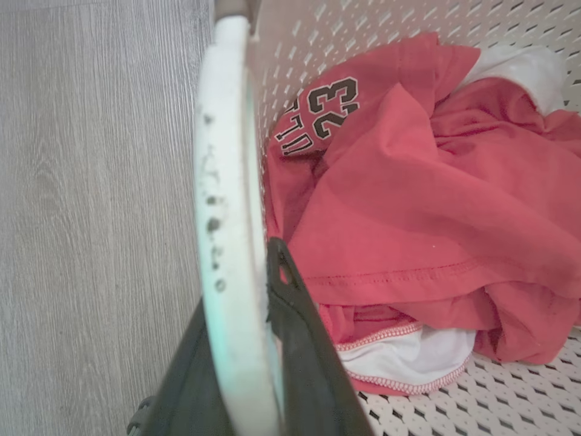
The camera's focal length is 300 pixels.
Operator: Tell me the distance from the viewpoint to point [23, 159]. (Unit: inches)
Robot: Maybe 13.2 in.
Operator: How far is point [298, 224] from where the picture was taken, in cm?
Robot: Maybe 15.8 cm.
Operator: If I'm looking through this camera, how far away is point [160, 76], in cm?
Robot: It's roughly 36.8 cm from the lens.
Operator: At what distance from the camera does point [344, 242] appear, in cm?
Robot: Maybe 15.4 cm.
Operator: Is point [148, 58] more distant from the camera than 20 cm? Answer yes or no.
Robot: yes
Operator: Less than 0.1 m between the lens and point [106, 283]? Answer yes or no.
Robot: no
